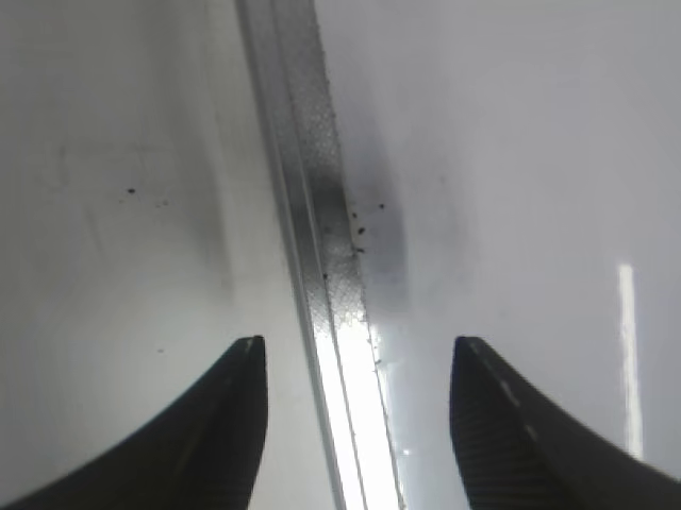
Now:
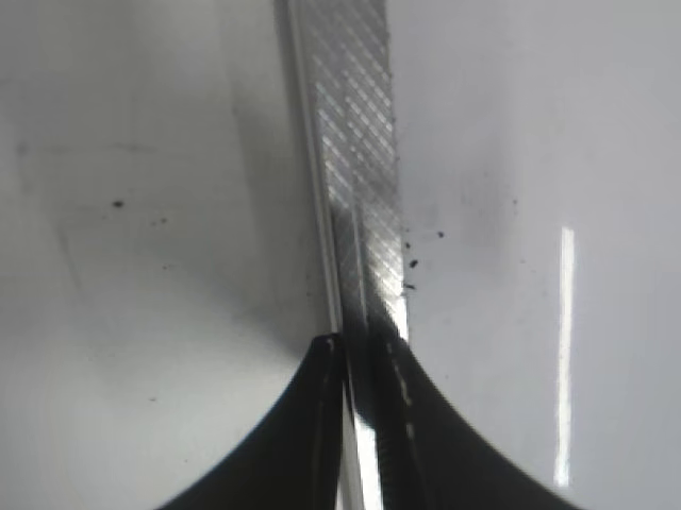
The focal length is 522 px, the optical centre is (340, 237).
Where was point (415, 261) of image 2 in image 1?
[362, 229]
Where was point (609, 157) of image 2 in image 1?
[518, 140]
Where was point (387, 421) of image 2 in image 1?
on the gripper
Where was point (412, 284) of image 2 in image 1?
[361, 248]
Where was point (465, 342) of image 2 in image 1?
[415, 299]
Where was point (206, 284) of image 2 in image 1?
[199, 252]
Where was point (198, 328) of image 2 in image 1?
[194, 288]
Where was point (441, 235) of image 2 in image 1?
[382, 206]
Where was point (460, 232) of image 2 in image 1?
[398, 205]
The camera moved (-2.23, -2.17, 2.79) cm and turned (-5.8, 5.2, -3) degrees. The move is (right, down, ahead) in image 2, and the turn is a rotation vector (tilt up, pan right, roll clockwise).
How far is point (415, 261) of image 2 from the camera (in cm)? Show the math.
Match in image 1: (362, 229)
Lens distortion: small
Corrected for the turn = (362, 229) rotated by (5.8, -5.2, 3) degrees = (316, 176)
Disparity in x = 316 - 415 = -99 px
Pixels from centre = 316 - 340 = -24 px
Depth = (focal length · move right - pixels from centre · move ahead) / disparity = (522 · (-2.23) - (-24) · 2.79) / (-99) = (-1164.06 - (-66.96)) / (-99) = -1097.1 / (-99) = 11.1 cm
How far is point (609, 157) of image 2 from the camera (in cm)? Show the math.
Match in image 1: (518, 140)
Lens distortion: small
Corrected for the turn = (518, 140) rotated by (5.8, -5.2, 3) degrees = (476, 96)
Disparity in x = 476 - 609 = -133 px
Pixels from centre = 476 - 340 = 136 px
Depth = (focal length · move right - pixels from centre · move ahead) / disparity = (522 · (-2.23) - 136 · 2.79) / (-133) = (-1164.06 - 379.44) / (-133) = -1543.5 / (-133) = 11.6 cm
